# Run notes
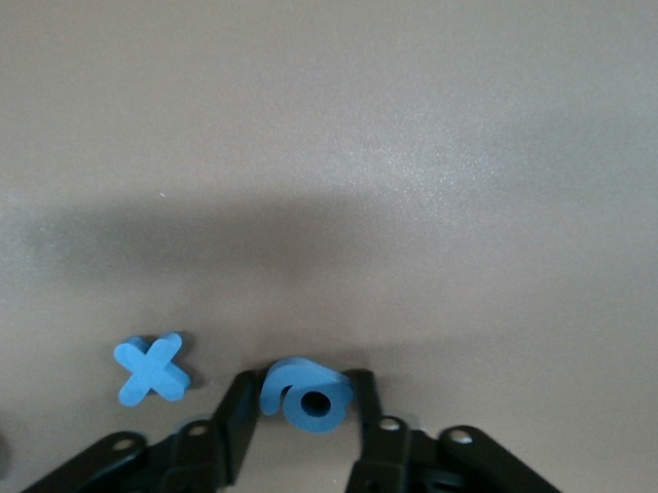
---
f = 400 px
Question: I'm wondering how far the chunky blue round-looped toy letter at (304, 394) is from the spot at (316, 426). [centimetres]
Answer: 1.2 cm

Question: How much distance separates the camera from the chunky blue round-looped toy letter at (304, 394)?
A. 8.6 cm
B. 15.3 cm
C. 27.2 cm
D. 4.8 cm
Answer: B.

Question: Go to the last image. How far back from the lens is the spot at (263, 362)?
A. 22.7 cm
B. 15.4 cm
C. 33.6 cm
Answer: B.

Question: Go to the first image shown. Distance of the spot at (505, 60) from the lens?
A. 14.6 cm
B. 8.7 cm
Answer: A.

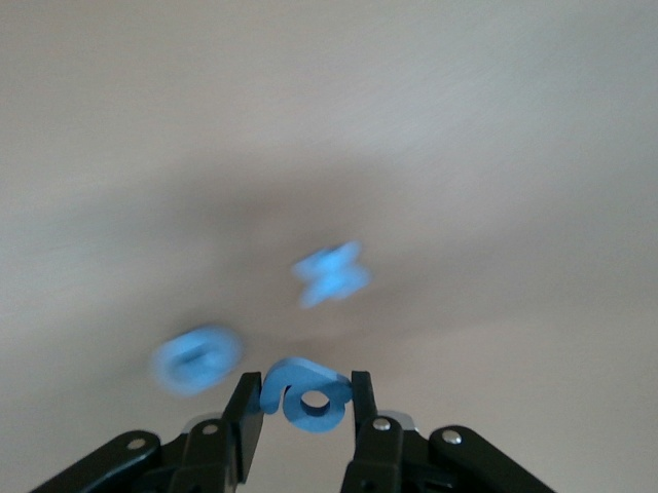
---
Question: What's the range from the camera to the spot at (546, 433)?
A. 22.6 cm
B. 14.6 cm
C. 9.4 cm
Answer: A.

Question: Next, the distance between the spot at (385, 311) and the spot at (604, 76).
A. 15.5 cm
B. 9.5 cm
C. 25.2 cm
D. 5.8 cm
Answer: A.

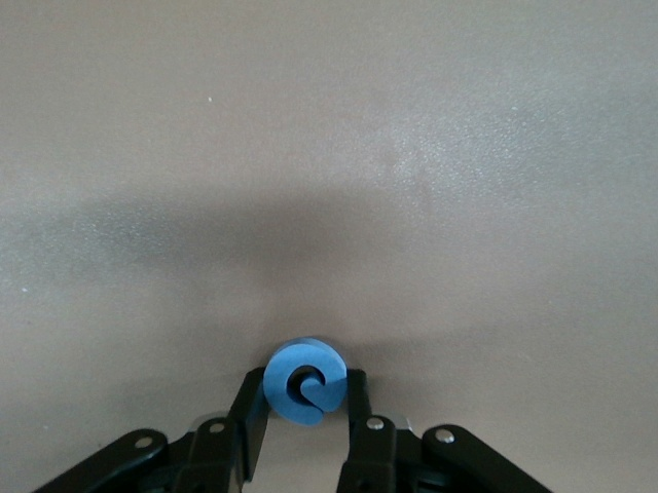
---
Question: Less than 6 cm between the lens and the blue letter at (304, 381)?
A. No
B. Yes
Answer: A.

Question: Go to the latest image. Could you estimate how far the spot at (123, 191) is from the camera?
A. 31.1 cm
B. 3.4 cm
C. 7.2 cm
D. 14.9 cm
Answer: D.

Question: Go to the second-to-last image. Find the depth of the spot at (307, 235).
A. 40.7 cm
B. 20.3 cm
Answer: B.

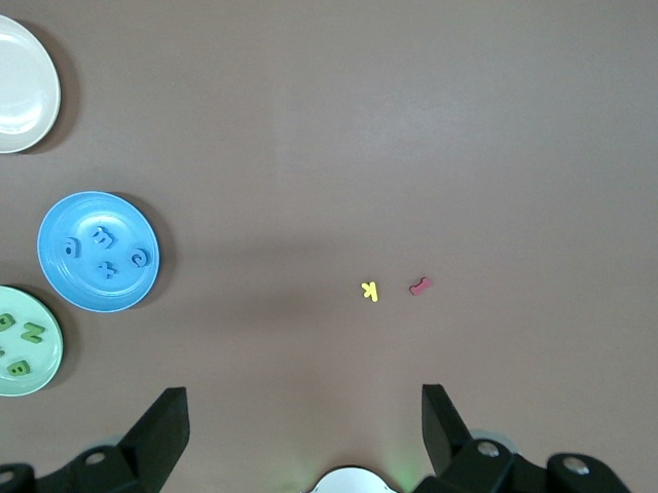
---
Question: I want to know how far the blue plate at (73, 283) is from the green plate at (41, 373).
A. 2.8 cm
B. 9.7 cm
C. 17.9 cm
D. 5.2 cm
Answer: C.

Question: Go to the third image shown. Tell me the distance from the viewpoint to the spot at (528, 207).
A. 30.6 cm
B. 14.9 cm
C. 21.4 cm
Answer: B.

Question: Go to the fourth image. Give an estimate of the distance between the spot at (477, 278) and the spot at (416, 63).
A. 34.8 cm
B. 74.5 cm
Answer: A.

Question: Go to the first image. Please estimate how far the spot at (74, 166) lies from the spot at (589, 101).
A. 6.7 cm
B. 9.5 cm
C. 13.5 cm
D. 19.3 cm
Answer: D.

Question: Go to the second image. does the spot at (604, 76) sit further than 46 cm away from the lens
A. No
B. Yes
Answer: A.

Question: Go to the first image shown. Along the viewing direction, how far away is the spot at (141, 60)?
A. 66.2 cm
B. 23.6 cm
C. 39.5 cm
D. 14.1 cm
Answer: D.

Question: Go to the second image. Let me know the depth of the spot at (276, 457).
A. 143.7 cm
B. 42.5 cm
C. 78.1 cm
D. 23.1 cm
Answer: D.

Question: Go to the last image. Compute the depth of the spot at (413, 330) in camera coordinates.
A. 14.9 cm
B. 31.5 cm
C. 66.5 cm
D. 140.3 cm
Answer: C.

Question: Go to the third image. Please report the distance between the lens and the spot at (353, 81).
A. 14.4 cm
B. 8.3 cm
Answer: A.

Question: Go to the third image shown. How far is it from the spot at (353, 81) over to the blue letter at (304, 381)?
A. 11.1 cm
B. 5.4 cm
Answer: A.

